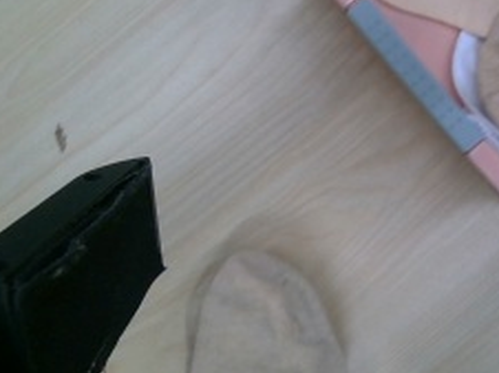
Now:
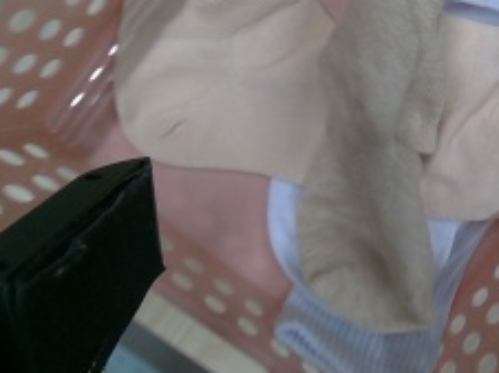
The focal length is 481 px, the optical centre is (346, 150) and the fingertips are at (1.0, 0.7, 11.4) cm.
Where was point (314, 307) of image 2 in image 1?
[483, 122]
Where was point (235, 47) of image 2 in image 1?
out of view
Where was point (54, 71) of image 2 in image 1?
out of view
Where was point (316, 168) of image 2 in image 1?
out of view
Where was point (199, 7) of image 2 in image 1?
out of view
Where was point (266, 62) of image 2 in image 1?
out of view
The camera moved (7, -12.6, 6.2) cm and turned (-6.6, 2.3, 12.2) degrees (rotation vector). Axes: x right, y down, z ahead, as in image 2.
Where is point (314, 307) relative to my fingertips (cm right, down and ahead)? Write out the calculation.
Match in image 1: (483, 122)
Lens distortion: small
Without the rotation = (483, 122) rotated by (6.6, -2.3, -12.2) degrees = (450, 40)
Shift in y = 40 − 307 = -267 px
Pixels from centre = 40 − 150 = -110 px
Depth = (focal length × move down − pixels from centre × move ahead) ÷ shift = (481 × (-12.6) − (-110) × 6.2) ÷ (-267) = (-6060.6 − (-682)) ÷ (-267) = -5378.6 ÷ (-267) = 20.1 cm
Right of the camera = (x − centre x) × depth ÷ focal length = (314 − 346) × 20.1 ÷ 481 = -1.3 cm
Down from the camera = (y − centre y) × depth ÷ focal length = (307 − 150) × 20.1 ÷ 481 = 6.6 cm
Offset = (right, down, depth) − fingertips = (-1.3, 6.6, 20.1) − (1.0, 0.7, 11.4) = (-2.3, 5.9, 8.7) cm
Is that point where the fingertips would close? no
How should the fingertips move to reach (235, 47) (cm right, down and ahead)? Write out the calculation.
Match in image 1: out of view, so can't triangulate
Depth by eye ≈ 20.2 cm
Right of the camera = (x − centre x) × depth ÷ focal length = (235 − 346) × 20.2 ÷ 481 = -4.7 cm
Down from the camera = (y − centre y) × depth ÷ focal length = (47 − 150) × 20.2 ÷ 481 = -4.3 cm
Offset = (right, down, depth) − fingertips = (-4.7, -4.3, 20.2) − (1.0, 0.7, 11.4) = (-5.7, -5.0, 8.8) cm
Is that point where the fingertips would close? no
